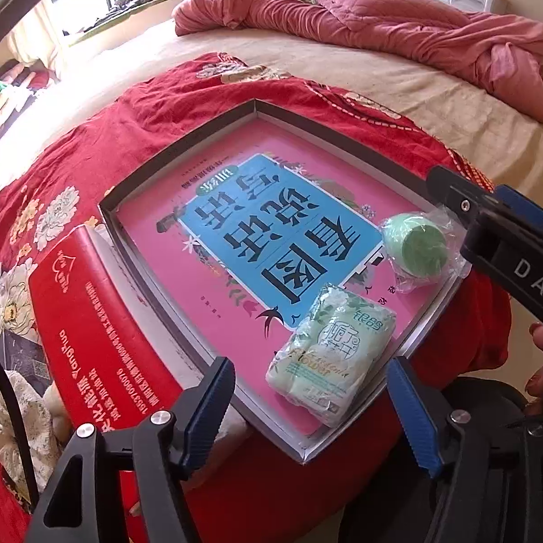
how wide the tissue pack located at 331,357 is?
0.05 m

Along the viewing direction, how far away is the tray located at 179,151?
0.26 m

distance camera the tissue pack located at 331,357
0.16 m

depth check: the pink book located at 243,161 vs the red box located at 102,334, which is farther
the pink book

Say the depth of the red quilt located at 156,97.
0.34 m

